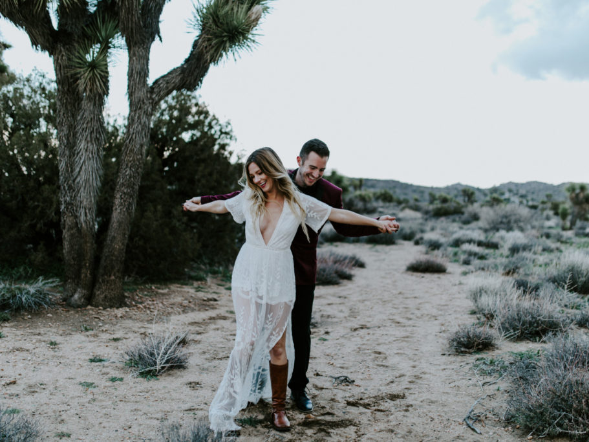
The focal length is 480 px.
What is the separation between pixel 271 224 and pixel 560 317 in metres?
4.26

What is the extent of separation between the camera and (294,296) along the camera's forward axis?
11.5ft

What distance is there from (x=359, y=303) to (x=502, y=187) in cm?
6756

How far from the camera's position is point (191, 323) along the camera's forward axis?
7099 mm

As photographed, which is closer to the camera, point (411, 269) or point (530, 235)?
point (411, 269)

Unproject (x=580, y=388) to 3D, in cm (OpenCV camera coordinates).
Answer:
(206, 120, 341)

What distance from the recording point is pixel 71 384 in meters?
4.54

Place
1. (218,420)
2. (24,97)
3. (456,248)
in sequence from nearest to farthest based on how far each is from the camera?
1. (218,420)
2. (24,97)
3. (456,248)

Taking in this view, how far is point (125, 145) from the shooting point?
7.42m

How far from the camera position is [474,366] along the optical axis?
500 centimetres

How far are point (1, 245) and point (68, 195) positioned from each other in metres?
2.25

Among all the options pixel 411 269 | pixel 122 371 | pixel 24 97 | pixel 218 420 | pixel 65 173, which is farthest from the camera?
pixel 411 269

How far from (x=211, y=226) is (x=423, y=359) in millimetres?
6659

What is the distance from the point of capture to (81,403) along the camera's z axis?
13.5 feet

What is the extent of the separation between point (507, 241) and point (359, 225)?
1272 cm

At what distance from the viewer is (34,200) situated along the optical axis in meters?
8.57

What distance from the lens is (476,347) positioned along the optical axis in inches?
215

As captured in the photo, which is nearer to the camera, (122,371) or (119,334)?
(122,371)

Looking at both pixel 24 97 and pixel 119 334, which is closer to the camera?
pixel 119 334

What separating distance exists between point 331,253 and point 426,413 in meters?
9.30

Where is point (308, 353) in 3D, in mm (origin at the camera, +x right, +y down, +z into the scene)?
(120, 1113, 4016)

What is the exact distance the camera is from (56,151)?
884cm

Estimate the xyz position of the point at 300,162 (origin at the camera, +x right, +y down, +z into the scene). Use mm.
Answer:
(50, -459, 3715)
